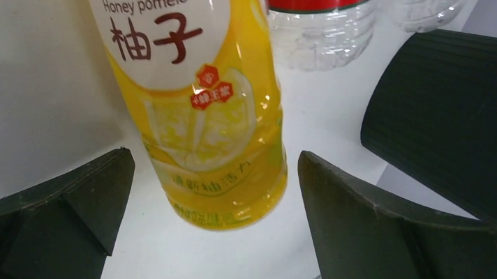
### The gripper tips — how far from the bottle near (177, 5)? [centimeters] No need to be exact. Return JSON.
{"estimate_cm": 8}

